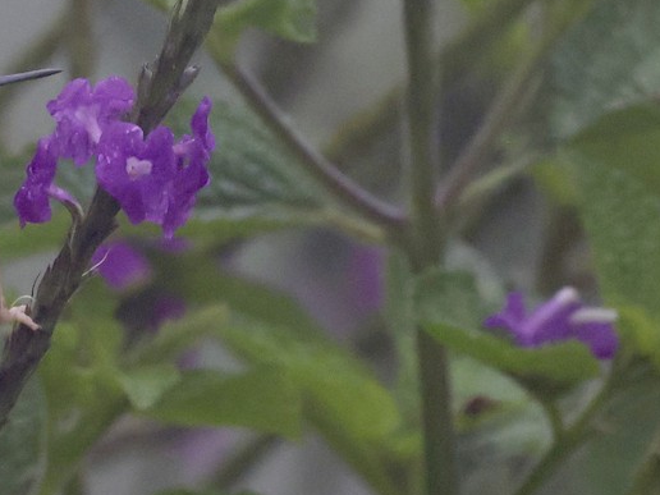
**How far into the scene is the purple flower cluster located at (x=118, y=157), counting from the camera?
[1] 0.761 m
[2] 0.346 m**
2

**For a 0.049 m opening, is the purple flower cluster located at (x=118, y=157) narrow enough?
[1] No
[2] Yes**
2

